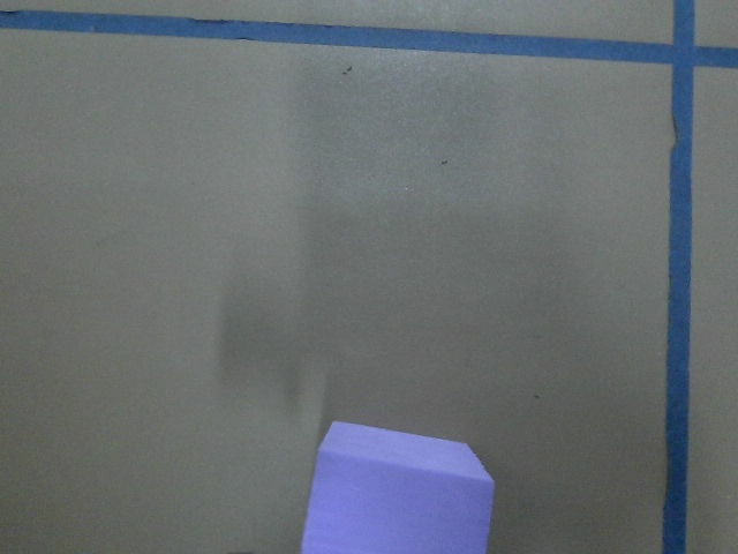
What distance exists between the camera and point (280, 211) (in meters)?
0.25

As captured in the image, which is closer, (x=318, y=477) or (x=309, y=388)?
(x=318, y=477)

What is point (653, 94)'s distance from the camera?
0.25m

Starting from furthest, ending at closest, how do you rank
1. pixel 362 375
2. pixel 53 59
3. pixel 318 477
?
pixel 53 59 → pixel 362 375 → pixel 318 477

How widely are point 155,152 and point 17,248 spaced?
79 mm

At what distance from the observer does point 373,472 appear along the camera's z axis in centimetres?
17.9

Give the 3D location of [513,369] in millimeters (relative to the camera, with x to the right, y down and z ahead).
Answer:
(64, 42, 239)

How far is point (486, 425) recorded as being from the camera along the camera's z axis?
237 mm

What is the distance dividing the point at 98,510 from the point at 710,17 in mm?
365

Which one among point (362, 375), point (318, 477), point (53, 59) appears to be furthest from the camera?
point (53, 59)

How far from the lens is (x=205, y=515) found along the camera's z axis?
0.774ft

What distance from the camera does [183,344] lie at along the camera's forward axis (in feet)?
0.80

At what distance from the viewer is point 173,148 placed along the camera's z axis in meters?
0.25

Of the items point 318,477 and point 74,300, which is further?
point 74,300

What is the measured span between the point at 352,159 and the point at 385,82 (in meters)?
0.04

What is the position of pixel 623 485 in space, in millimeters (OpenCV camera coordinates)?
(110, 92, 232)

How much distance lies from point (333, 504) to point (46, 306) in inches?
6.60

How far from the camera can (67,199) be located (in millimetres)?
254

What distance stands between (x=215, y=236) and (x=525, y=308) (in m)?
0.15

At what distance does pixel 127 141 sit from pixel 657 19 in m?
0.26

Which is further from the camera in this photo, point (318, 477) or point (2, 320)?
point (2, 320)

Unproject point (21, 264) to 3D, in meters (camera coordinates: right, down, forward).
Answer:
(-0.165, -0.005, 0.251)

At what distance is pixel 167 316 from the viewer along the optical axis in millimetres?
246
